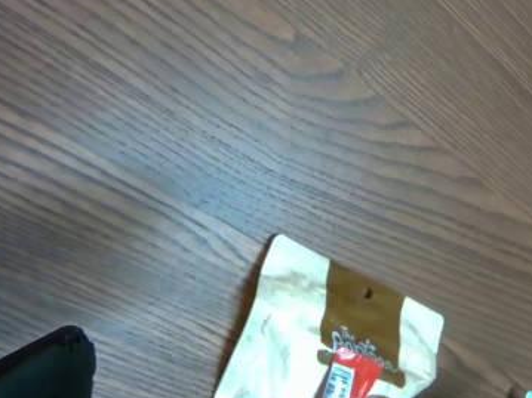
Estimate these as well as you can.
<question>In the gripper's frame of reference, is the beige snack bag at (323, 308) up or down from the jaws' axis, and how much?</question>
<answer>Down: 11.9 centimeters</answer>
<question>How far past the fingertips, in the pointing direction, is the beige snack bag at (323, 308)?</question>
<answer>About 15.2 centimeters</answer>
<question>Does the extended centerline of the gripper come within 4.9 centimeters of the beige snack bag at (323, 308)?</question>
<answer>No</answer>
